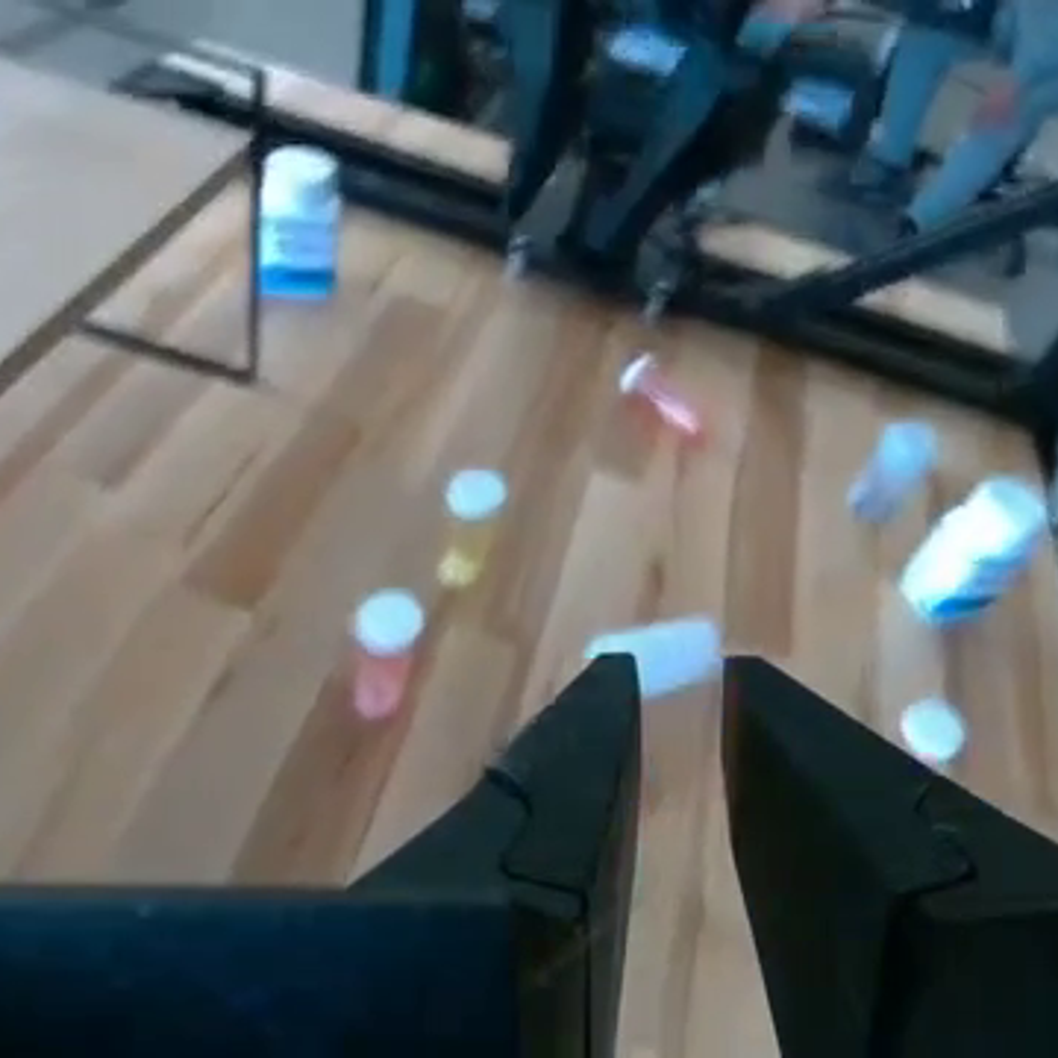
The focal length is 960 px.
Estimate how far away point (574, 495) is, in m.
0.552
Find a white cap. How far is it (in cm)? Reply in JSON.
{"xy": [389, 618], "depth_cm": 38.5}
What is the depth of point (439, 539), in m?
0.502
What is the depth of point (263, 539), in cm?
47.2
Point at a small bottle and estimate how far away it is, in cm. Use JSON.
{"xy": [298, 224], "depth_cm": 57.8}
